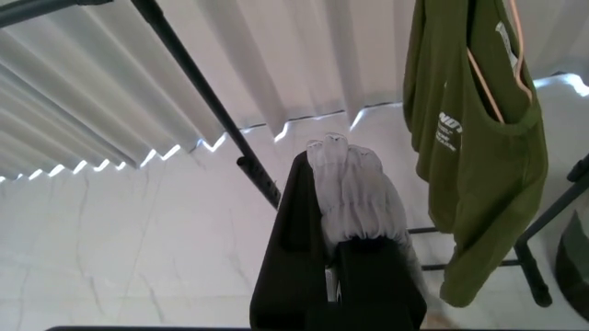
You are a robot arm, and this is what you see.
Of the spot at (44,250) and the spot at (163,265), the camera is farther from the spot at (44,250).
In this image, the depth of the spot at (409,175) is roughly 1.32 metres.
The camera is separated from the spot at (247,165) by 0.65 metres.
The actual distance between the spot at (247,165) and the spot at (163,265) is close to 1.06 metres.
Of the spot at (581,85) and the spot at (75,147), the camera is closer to the spot at (581,85).
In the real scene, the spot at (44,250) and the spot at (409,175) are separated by 2.03 metres, point to point.
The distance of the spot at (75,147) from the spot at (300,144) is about 1.37 metres.
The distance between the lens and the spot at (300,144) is 1.59 metres.
